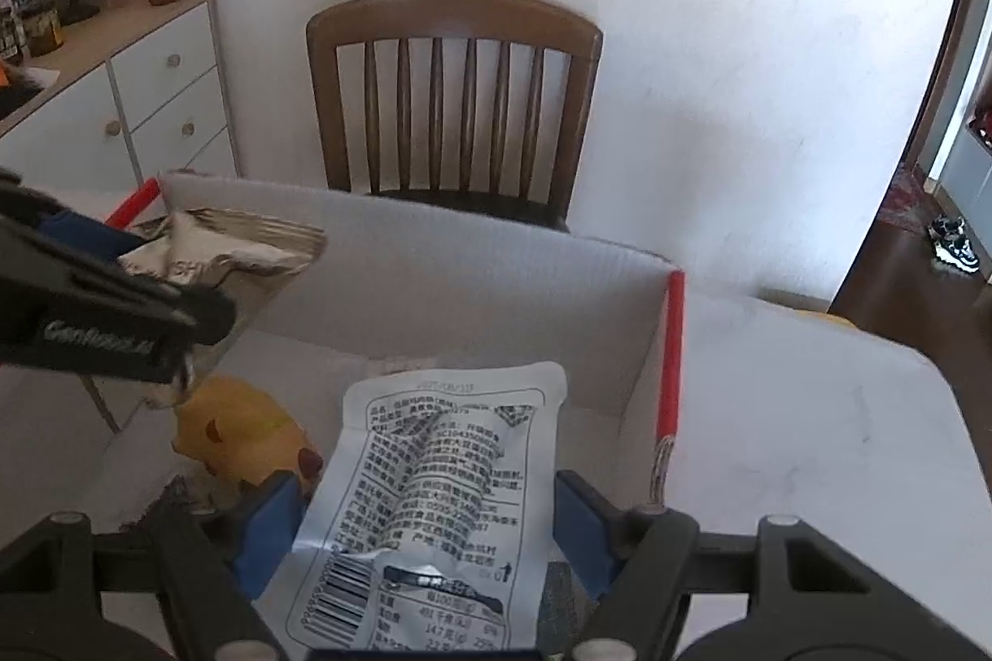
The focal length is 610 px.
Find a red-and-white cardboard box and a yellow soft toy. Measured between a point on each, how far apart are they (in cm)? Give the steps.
Red-and-white cardboard box: at (411, 282), depth ≈ 30.0 cm
Yellow soft toy: at (235, 429), depth ≈ 26.3 cm
Difference in the image plane ≈ 10.5 cm
Depth difference = 30.0 - 26.3 = 3.7 cm
Straight-line distance = √(difference in the image plane² + depth difference²) = √(10.5² + 3.7²) = 11.1 cm
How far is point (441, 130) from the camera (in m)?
0.979
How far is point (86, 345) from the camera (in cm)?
12.0
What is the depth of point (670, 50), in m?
0.836
